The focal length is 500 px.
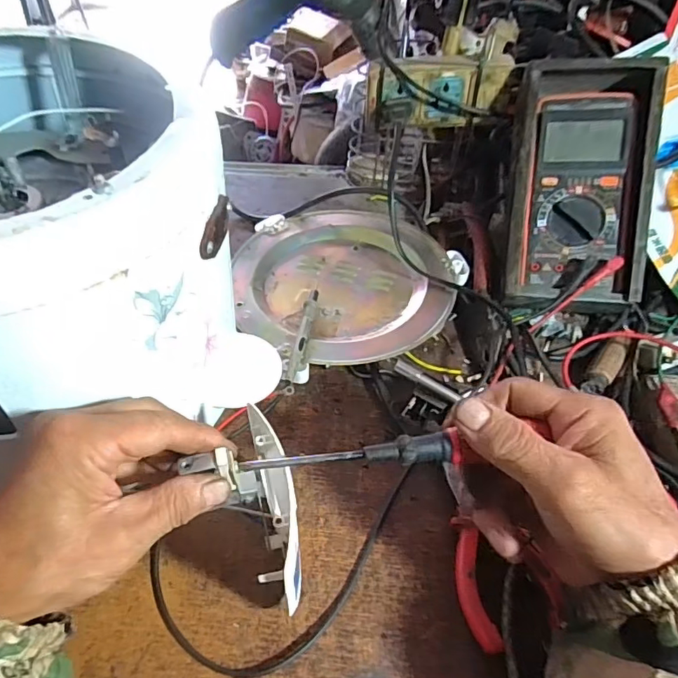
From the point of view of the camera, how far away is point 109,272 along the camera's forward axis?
22.3 centimetres

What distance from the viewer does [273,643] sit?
279 mm

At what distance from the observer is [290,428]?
38.5 cm

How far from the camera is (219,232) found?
0.961 feet

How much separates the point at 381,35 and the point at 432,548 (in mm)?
471

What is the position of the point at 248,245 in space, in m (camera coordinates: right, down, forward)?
(-0.093, -0.091, 0.512)

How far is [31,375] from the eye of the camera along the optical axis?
0.230 meters

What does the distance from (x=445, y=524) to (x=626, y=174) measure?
13.28 inches

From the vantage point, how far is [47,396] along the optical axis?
243mm

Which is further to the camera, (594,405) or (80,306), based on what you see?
(594,405)

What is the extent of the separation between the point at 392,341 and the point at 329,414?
82mm

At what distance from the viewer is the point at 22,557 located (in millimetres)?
186

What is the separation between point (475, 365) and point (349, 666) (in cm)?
26.2

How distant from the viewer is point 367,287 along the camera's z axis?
0.488 metres

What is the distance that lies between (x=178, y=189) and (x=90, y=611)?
252 mm

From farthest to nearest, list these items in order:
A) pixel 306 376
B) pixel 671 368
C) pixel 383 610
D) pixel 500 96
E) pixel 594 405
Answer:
pixel 500 96 > pixel 671 368 > pixel 306 376 > pixel 383 610 > pixel 594 405

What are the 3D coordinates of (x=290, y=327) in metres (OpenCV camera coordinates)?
(-0.045, -0.009, 0.446)

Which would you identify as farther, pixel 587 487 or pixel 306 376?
pixel 306 376

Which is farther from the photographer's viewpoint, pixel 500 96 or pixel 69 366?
pixel 500 96

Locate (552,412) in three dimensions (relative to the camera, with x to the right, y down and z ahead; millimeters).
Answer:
(109, 40, 273)

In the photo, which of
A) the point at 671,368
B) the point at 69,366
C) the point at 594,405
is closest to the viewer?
the point at 69,366

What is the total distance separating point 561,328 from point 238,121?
201.5cm

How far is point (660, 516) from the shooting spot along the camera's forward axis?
23.7cm
